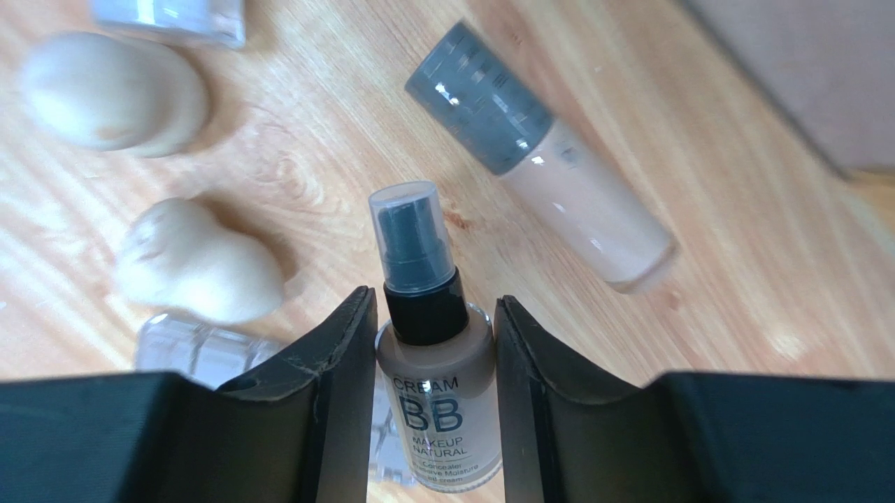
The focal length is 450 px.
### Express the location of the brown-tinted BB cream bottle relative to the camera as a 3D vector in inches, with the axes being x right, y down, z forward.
(0.0, 1.5, 4.7)

